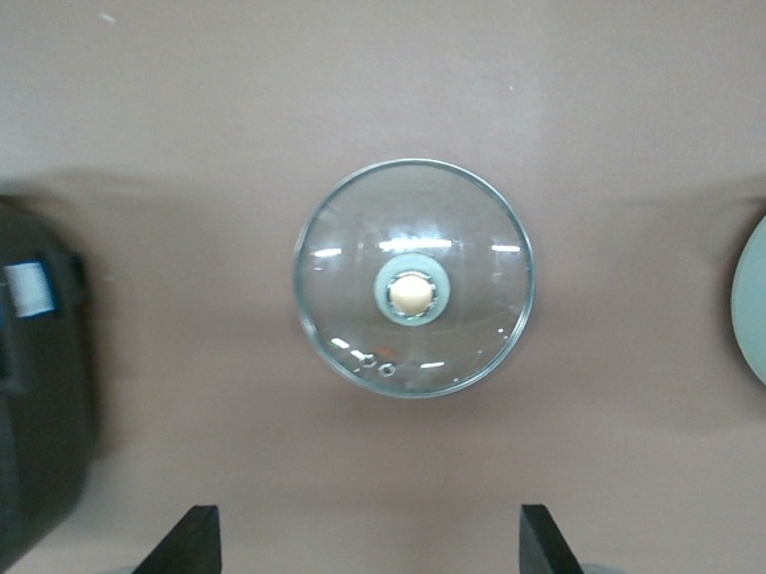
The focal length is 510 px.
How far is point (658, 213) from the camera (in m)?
0.491
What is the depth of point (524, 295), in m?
0.514
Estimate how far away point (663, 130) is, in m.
0.474
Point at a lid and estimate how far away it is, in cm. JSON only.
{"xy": [416, 265], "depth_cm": 48.1}
